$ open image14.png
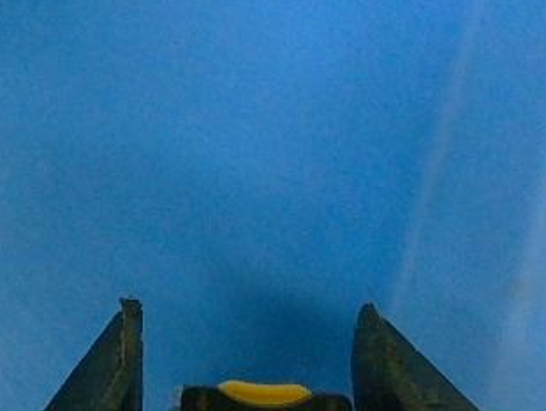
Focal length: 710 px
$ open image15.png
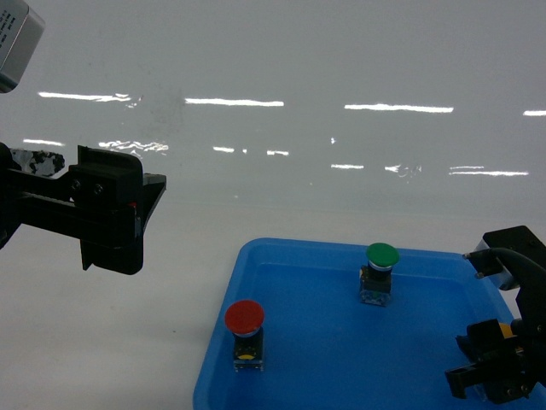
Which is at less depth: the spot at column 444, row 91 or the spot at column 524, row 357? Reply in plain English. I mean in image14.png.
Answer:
Looking at the spot at column 444, row 91 and the spot at column 524, row 357, what sits nearer the lens is the spot at column 524, row 357.
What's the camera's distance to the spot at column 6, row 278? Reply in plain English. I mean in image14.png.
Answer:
The depth of the spot at column 6, row 278 is 0.139 m.
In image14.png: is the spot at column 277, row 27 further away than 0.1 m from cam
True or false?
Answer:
True.
